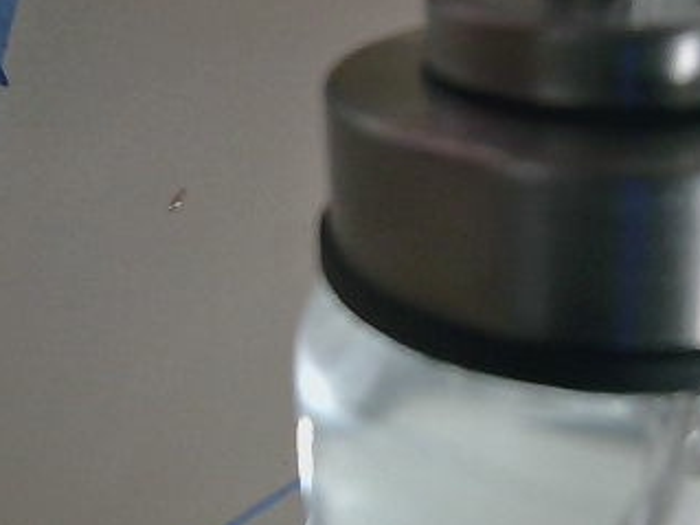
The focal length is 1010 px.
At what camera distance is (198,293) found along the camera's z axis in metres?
0.469

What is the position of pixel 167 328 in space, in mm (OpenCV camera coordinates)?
(-78, 29, 459)

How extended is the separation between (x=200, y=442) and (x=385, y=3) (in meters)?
0.243

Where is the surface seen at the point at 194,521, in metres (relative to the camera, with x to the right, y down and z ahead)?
(-0.083, 0.140, 0.572)

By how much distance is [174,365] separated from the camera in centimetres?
47.7

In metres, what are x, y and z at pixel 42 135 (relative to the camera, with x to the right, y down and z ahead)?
(-0.096, -0.041, 0.336)

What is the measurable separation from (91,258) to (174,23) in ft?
0.297

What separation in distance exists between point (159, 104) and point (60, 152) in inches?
1.92

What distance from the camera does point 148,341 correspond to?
1.469 ft

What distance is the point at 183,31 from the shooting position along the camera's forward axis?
1.239ft

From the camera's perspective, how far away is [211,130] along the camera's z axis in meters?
0.422

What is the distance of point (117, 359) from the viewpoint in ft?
1.419

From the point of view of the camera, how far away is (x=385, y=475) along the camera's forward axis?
11.01 inches

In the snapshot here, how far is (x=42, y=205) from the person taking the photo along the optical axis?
351 mm

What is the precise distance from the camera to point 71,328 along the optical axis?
15.57 inches
